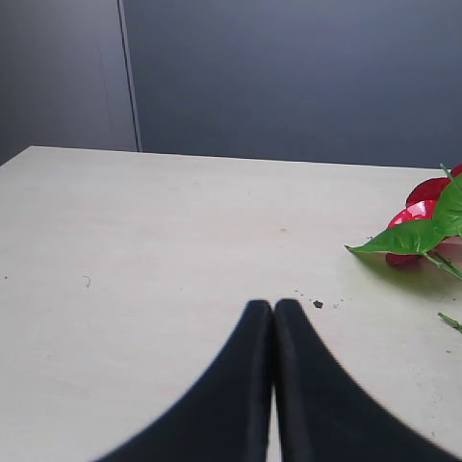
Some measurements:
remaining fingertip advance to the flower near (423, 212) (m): 0.343
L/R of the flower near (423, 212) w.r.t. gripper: right
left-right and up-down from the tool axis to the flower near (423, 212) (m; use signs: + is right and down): (0.154, 0.097)
